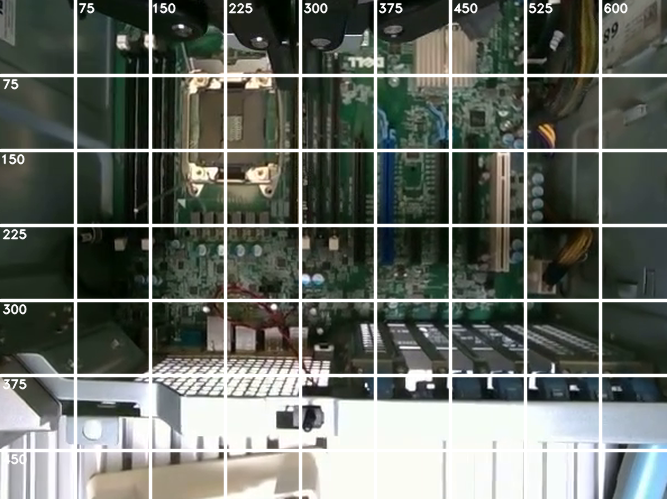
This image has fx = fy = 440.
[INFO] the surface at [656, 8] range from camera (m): 0.222
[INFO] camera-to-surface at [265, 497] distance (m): 0.341
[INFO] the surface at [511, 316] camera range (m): 0.329
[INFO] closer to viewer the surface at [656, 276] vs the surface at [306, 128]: surface at [656, 276]
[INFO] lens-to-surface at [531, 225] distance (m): 0.327
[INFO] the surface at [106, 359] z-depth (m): 0.245
